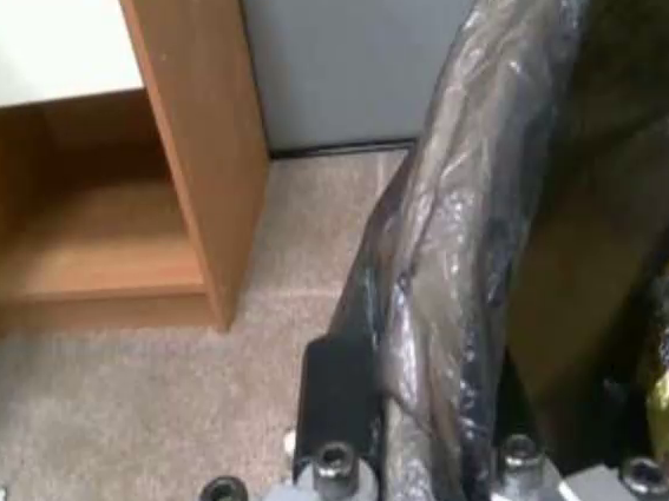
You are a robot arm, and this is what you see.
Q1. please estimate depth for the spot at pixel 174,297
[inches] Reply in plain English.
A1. About 31.8 inches from the camera.

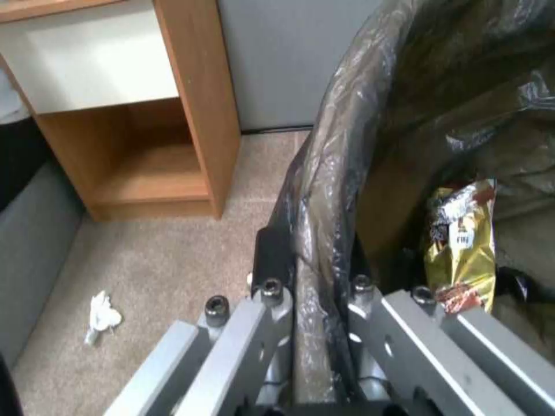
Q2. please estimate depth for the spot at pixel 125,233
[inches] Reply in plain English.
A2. About 32.2 inches from the camera.

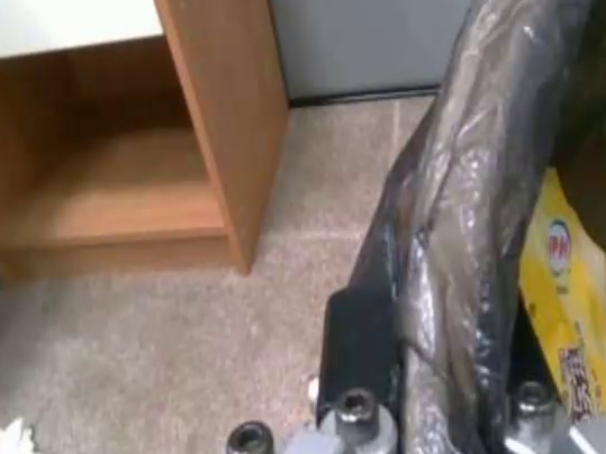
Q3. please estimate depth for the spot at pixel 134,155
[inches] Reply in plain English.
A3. About 36.6 inches from the camera.

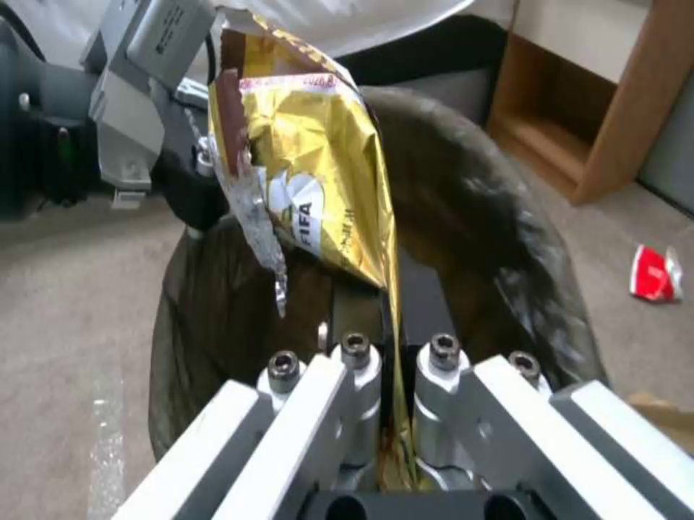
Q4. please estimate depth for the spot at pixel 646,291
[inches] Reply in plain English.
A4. About 33.4 inches from the camera.

